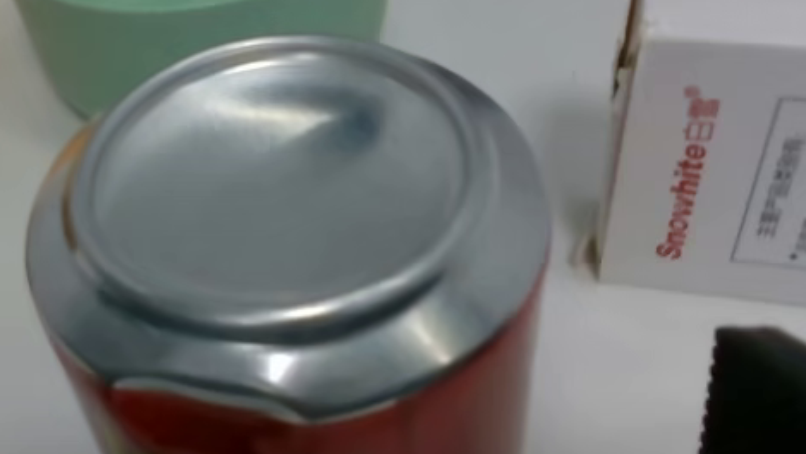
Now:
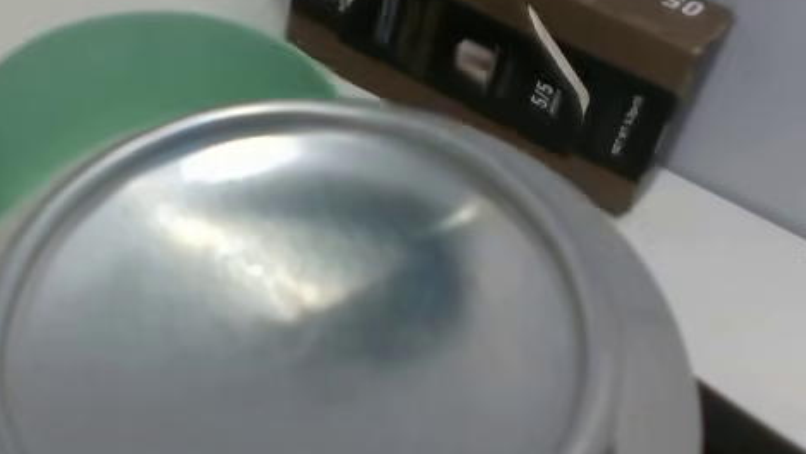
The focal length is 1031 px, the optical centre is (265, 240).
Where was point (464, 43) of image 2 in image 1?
out of view
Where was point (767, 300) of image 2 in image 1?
out of view
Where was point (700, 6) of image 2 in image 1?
out of view
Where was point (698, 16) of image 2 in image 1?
out of view
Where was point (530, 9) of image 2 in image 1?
out of view
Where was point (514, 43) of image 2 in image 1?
out of view
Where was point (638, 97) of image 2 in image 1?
out of view
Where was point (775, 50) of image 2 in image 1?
out of view
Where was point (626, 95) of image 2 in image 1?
out of view
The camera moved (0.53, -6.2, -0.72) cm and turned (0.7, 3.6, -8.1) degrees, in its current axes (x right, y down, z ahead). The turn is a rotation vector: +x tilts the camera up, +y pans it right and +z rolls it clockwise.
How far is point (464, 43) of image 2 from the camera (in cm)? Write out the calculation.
In image 1: out of view, so can't triangulate
Depth: about 33.7 cm
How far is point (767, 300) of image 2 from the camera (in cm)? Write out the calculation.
In image 1: out of view, so can't triangulate
Depth: about 30.9 cm
